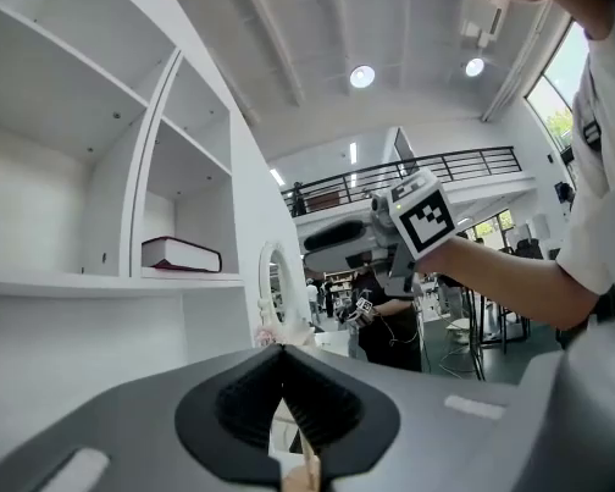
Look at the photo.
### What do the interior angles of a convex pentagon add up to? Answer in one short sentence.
They add up to 540 degrees.

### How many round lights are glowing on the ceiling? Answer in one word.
Two

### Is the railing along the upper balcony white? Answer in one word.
No

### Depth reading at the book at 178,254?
Approximately 24 centimeters

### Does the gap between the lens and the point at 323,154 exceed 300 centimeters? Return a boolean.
True

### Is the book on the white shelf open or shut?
Shut

